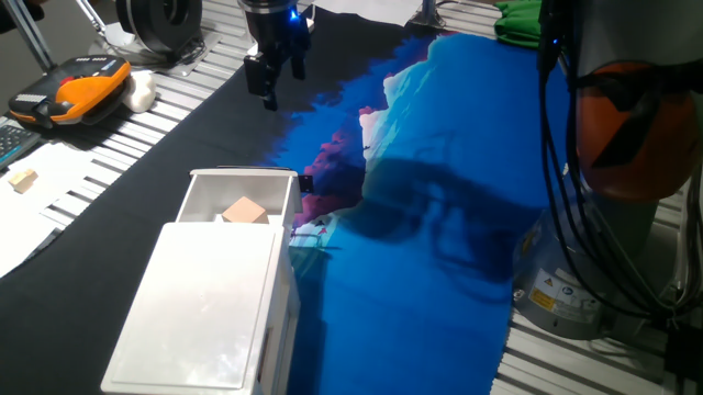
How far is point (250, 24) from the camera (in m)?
0.718
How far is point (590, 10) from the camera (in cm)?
47.5
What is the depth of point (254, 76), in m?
0.734
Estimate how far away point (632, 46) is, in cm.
45.5
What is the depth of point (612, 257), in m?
0.645
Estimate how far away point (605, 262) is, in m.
0.649
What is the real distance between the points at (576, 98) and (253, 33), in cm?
44.7
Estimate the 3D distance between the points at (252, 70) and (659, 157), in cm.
52.4
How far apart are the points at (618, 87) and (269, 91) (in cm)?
47.9
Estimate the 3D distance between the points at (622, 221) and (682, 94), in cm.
14.3
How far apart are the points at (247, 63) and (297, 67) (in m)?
0.134
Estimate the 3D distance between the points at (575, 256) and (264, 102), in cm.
50.2
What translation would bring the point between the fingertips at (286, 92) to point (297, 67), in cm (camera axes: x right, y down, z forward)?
1.7, -4.4, 0.9
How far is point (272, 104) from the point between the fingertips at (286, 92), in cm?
5.0
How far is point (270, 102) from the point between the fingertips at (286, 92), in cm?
5.5
